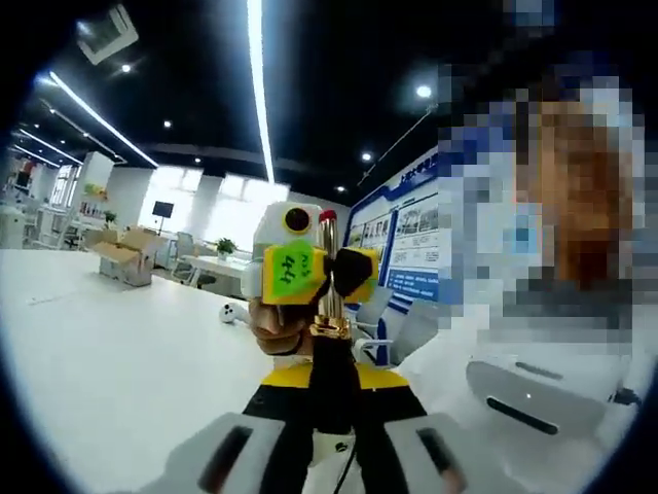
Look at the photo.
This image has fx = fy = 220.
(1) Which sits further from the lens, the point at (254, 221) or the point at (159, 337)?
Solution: The point at (254, 221) is farther.
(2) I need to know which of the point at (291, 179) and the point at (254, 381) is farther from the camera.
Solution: The point at (291, 179) is farther.
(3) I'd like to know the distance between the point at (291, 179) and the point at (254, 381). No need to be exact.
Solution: Looks like 494 centimeters.
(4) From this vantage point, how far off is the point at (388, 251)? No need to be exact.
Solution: Roughly 281 centimeters from the viewpoint.
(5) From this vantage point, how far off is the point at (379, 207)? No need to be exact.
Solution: The point at (379, 207) sits about 359 centimeters away.
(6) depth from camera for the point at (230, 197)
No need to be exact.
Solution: Roughly 459 centimeters.
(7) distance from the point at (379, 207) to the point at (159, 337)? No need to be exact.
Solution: They're about 362 centimeters apart.
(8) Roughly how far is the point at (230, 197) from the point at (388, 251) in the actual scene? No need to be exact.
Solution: Roughly 389 centimeters.
